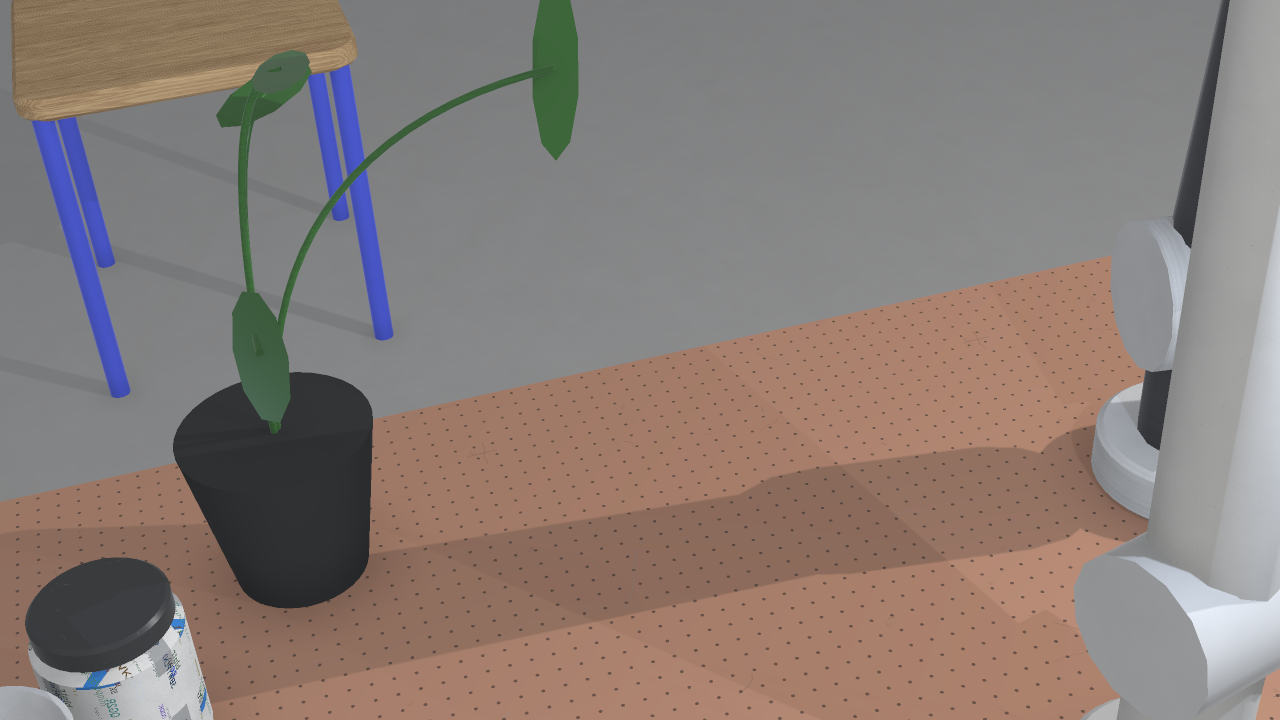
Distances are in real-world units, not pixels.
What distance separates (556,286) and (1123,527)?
1.593 meters

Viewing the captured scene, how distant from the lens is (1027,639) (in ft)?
2.910

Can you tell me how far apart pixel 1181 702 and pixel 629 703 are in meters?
0.299

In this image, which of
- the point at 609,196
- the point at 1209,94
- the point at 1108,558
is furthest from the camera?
the point at 609,196

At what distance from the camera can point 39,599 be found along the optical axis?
2.645ft

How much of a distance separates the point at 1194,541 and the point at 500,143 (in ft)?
7.618

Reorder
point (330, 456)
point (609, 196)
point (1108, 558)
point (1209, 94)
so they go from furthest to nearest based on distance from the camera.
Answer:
point (609, 196) → point (330, 456) → point (1209, 94) → point (1108, 558)

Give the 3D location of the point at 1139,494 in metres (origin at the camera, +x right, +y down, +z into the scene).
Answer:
(0.293, 0.079, 0.954)

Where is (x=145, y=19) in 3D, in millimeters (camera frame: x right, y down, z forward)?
(-681, -469, 2236)

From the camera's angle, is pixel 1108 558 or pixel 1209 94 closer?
pixel 1108 558

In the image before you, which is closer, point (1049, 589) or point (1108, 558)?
point (1108, 558)

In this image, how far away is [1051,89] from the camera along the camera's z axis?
295.2cm

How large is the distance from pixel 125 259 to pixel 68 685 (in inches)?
76.30

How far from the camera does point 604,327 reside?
93.78 inches

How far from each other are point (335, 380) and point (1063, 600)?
435 mm

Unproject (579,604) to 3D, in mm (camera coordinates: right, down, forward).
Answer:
(-35, 140, 927)

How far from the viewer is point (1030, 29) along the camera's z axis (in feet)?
10.409

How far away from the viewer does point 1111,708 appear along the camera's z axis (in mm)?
797

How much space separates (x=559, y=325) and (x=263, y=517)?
1.521m

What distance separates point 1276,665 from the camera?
68.7 cm

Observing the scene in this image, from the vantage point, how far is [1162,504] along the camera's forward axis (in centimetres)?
66.7

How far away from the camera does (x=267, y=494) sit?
34.15 inches
